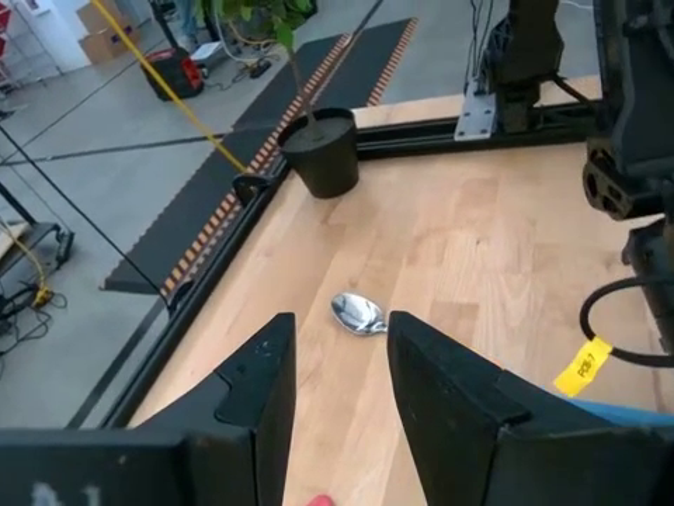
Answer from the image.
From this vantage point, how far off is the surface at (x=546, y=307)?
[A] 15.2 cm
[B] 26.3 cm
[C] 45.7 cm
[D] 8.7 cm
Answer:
C
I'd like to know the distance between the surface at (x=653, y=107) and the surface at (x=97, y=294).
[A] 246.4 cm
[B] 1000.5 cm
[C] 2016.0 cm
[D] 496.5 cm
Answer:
A
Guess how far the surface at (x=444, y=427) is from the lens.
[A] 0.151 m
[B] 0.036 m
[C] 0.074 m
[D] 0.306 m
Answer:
C
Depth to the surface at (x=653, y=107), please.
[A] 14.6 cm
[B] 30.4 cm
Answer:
B
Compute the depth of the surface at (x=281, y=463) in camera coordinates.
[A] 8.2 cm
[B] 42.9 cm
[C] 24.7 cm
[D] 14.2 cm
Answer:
A
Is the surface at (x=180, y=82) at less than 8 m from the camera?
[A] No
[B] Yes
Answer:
B
